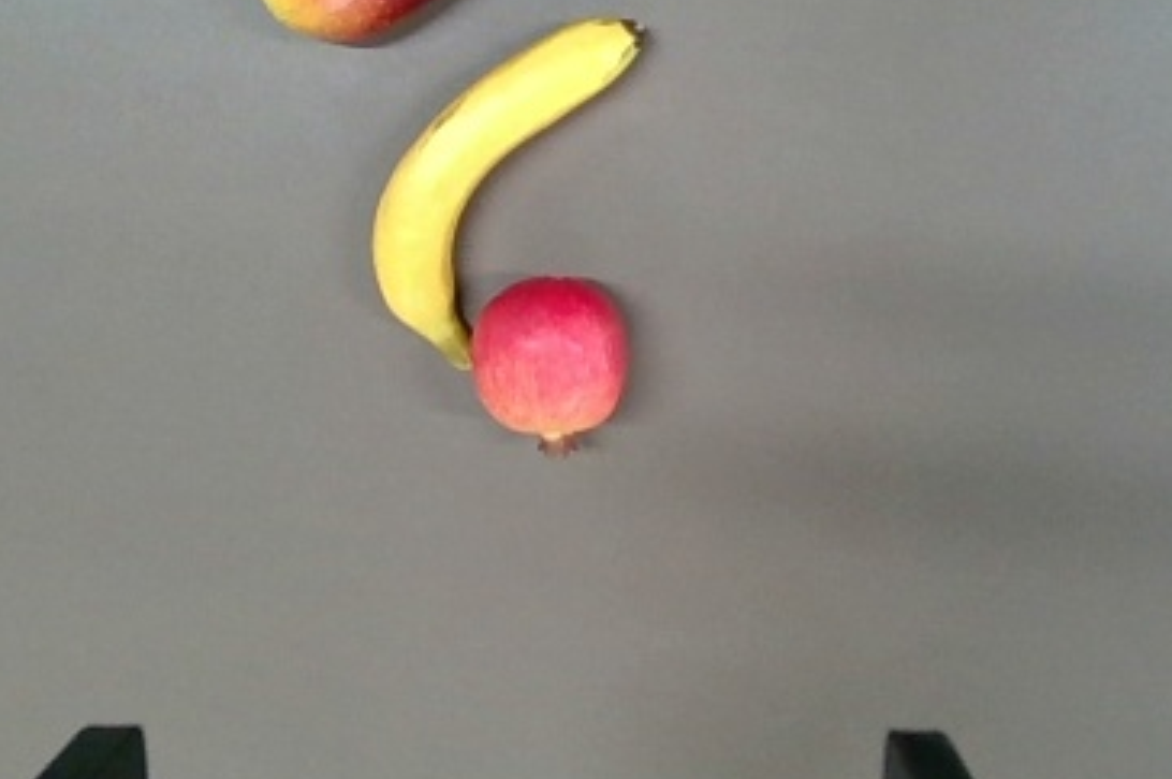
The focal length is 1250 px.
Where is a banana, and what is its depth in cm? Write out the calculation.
Location: (565, 69)
Edges: (402, 321), (560, 30)
Span in pixels = √((560 − 402)² + (321 − 30)²) = 331 px
True span ≈ 16.2 cm
Depth = focal length × true span / span in pixels = 1250 × 16.2 / 331 = 61.2 cm
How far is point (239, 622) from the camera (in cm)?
69.0
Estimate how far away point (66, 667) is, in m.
0.700
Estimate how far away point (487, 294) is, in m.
0.647
